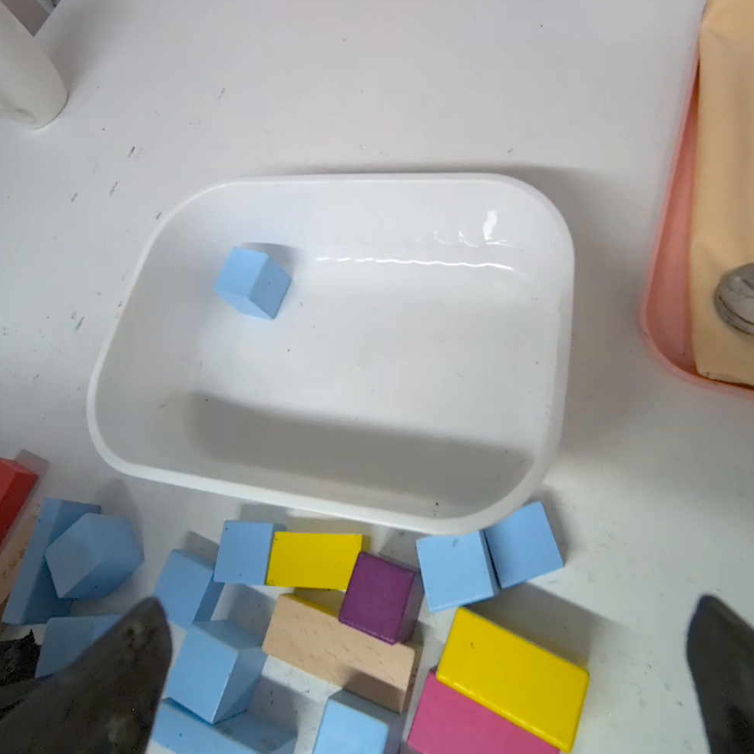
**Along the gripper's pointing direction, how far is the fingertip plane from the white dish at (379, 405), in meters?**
About 0.186 m

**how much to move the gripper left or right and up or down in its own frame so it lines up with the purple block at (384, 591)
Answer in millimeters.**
Left by 21 mm; down by 116 mm

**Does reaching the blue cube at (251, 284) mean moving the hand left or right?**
Left

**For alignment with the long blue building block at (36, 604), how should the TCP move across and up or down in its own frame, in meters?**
Left by 0.214 m; down by 0.161 m

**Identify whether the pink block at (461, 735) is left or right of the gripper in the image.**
Right

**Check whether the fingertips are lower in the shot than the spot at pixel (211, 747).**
No

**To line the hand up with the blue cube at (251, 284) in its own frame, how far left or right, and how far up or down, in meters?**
Left by 0.111 m; down by 0.030 m

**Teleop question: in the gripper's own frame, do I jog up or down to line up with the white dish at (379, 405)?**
Down

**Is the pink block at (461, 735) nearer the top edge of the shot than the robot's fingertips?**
No

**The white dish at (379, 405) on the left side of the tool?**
Yes

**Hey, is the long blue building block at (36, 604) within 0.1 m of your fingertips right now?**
No

